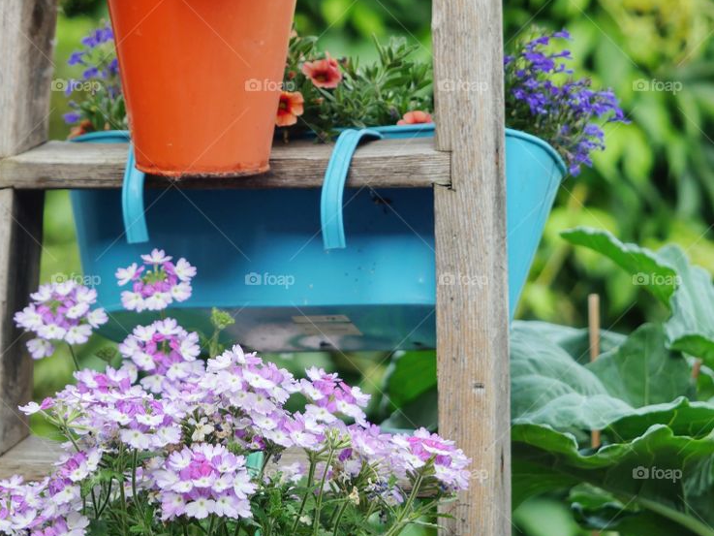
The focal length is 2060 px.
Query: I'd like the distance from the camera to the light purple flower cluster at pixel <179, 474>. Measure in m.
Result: 1.395
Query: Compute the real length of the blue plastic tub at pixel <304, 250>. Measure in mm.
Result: 366
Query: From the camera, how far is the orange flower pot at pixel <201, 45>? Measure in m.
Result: 1.563
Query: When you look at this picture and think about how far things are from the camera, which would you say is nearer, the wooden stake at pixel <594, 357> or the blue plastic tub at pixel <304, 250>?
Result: blue plastic tub
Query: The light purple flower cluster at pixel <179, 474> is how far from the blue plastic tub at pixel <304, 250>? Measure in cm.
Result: 29.6
